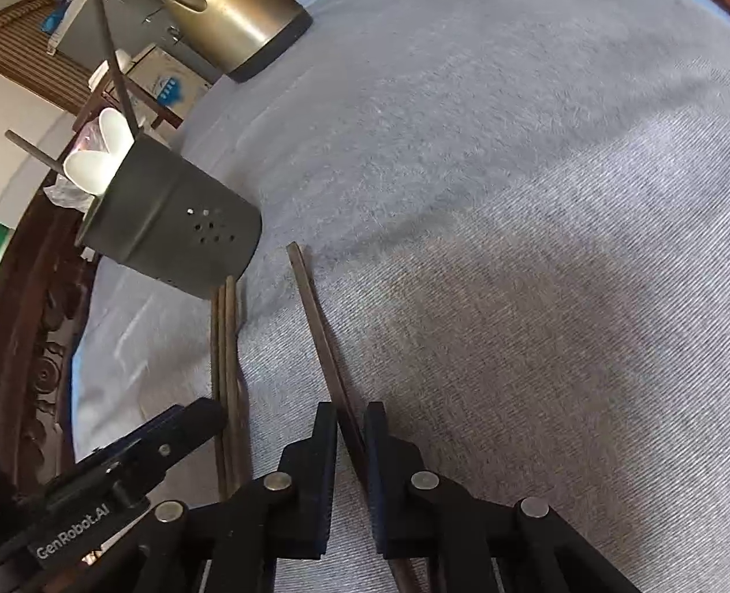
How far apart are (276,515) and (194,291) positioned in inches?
6.93

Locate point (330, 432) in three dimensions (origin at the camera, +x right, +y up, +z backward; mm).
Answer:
(-10, -40, -98)

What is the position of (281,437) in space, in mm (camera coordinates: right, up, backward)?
(-37, -62, -145)

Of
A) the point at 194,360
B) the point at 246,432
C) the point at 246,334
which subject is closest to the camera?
the point at 246,432

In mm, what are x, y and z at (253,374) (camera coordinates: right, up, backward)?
(-56, -39, -169)

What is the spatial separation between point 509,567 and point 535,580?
0.012 m

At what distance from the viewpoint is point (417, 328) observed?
130mm

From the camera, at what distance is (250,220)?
21.1 cm

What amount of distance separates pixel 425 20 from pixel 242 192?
0.208 m

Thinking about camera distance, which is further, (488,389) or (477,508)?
(488,389)

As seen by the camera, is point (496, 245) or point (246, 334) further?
point (246, 334)

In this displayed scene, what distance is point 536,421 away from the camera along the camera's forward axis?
0.308 feet

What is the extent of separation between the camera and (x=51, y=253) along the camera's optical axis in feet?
1.473

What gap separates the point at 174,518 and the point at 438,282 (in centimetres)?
11.4

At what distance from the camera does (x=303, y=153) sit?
227 mm

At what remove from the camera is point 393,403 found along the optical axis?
0.404ft

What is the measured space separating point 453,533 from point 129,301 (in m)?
0.392

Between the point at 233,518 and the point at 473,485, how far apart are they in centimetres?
7.3

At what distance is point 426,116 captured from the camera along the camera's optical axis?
0.173 metres

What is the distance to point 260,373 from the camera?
0.167 meters

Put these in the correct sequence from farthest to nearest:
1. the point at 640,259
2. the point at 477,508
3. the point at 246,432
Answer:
the point at 246,432
the point at 640,259
the point at 477,508

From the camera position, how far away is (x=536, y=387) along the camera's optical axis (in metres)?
0.098

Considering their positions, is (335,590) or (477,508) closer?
(477,508)
